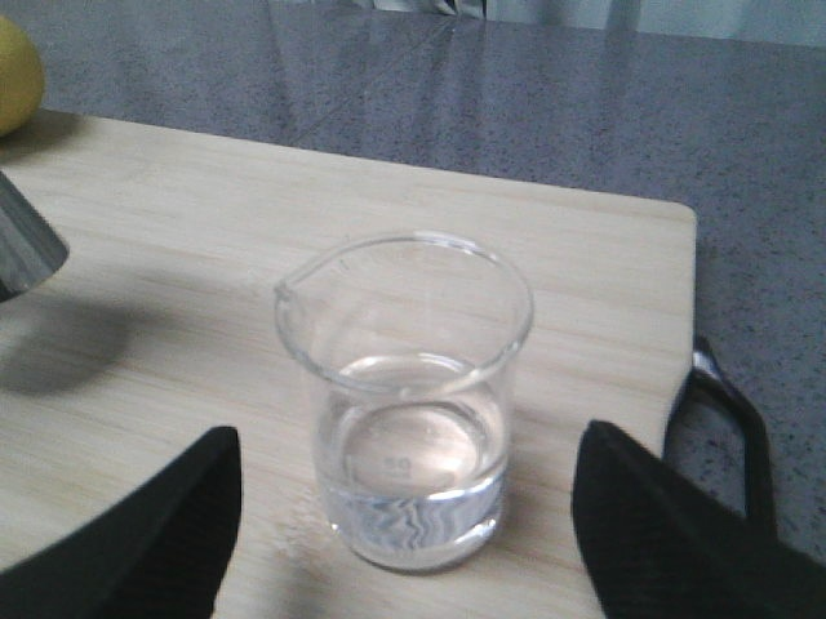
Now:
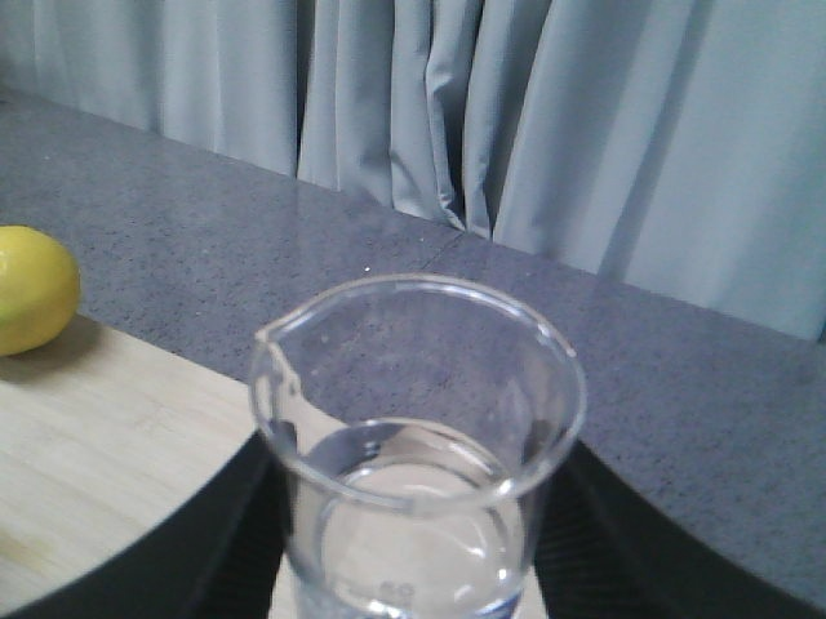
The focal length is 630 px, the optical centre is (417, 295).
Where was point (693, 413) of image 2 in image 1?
[724, 115]
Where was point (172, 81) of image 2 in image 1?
out of view
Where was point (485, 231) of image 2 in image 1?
[477, 9]
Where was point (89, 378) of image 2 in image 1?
[73, 152]
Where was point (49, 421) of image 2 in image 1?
[37, 185]
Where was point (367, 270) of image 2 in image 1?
[353, 58]
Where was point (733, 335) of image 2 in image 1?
[760, 54]
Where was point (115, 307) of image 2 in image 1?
[94, 114]
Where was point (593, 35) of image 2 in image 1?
out of view
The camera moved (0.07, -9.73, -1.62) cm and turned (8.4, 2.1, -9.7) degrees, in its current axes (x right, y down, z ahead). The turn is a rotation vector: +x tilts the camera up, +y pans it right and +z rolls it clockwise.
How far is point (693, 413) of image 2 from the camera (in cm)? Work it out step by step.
In image 1: (724, 115)
Lens distortion: small
With the camera's turn undone = (724, 115) rotated by (-8.4, -2.1, 9.7) degrees = (706, 263)
Disparity in y = 263 - 413 = -150 px
Pixels from centre = 263 - 295 = -32 px
Depth = (focal length × move down - pixels from centre × move ahead) / disparity = (630 × (-9.73) - (-32) × (-1.62)) / (-150) = (-6129.9 - 51.84) / (-150) = -6181.74 / (-150) = 41.2 cm
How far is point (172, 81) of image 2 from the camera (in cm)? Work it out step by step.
In image 1: out of view, so can't triangulate
Estimated depth ≈ 72.2 cm
